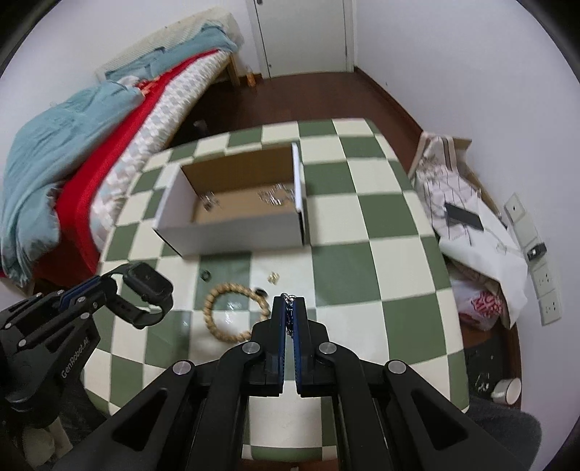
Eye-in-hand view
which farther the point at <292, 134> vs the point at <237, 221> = The point at <292, 134>
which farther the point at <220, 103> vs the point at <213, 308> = The point at <220, 103>
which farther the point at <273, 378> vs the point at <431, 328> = The point at <431, 328>
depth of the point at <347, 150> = 36.0 cm
